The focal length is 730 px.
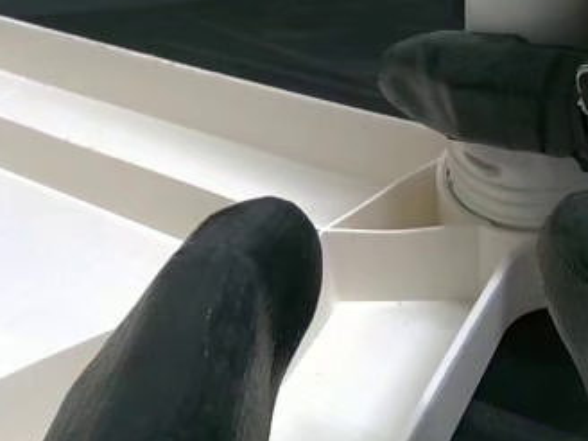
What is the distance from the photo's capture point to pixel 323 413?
202 millimetres

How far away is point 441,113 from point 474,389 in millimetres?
72

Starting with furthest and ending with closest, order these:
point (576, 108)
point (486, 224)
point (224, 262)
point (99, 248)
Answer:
point (99, 248) → point (486, 224) → point (576, 108) → point (224, 262)

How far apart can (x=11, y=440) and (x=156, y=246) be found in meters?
0.080

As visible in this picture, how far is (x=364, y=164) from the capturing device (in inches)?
10.08

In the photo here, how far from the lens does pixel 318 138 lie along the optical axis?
26.5cm

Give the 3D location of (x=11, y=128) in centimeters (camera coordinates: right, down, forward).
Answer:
(-11.2, -3.7, 30.2)

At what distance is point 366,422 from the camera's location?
0.195 meters

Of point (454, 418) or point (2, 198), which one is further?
point (2, 198)

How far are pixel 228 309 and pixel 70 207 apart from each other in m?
0.234

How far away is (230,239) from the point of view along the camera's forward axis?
0.083 metres

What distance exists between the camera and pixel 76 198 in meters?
0.293

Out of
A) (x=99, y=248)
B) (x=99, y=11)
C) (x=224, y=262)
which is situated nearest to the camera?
(x=224, y=262)

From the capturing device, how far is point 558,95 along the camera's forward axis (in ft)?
0.494

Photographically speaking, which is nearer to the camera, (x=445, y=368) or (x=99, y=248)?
(x=445, y=368)

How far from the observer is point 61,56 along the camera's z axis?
1.108ft

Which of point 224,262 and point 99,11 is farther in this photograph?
point 99,11

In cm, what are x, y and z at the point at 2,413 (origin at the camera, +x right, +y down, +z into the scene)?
(-7.7, 5.1, 20.4)

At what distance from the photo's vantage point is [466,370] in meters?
0.181

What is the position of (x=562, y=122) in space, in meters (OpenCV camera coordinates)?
(0.058, -0.021, 0.152)

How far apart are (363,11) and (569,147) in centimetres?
21.5

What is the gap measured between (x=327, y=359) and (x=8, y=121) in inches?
6.78

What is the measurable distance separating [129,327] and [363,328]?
15.2 cm
